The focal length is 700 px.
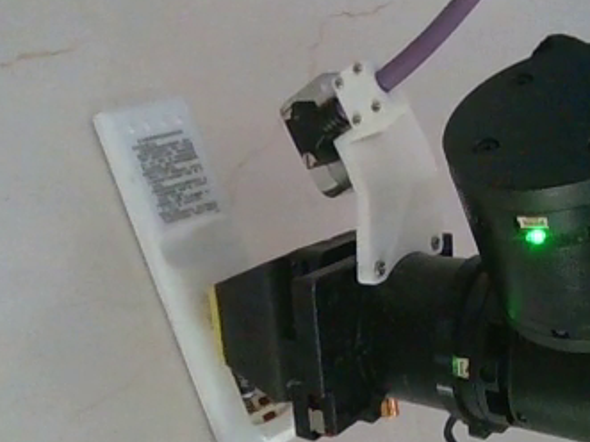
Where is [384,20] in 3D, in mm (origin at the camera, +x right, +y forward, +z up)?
(60, 480, 133)

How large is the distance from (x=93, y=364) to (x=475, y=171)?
0.218m

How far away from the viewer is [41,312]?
12.19 inches

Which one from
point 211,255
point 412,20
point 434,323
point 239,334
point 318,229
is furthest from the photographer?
point 412,20

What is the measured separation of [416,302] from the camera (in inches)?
9.45

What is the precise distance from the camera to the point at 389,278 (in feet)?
0.820

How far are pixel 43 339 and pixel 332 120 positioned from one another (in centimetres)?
16.4

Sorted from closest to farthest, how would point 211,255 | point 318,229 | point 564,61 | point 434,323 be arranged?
point 564,61 < point 434,323 < point 211,255 < point 318,229

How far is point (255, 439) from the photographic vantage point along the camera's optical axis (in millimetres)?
329

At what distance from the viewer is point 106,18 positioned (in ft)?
1.192

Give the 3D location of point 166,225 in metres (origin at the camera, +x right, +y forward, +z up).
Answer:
(-0.060, 0.334, -0.003)

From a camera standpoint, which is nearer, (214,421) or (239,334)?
(239,334)

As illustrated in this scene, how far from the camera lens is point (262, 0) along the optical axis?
424 millimetres

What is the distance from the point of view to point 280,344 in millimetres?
265

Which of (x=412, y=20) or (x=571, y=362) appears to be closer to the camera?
(x=571, y=362)

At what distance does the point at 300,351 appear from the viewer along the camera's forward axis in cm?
24.3

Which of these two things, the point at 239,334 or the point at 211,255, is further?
the point at 211,255

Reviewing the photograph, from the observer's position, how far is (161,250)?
331mm

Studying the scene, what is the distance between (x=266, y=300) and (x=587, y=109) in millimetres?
141

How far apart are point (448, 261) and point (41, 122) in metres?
0.199

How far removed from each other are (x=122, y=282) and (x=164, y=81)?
0.110 meters

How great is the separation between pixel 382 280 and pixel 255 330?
0.056 metres

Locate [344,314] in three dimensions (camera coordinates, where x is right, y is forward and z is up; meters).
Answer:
(0.018, 0.243, -0.033)
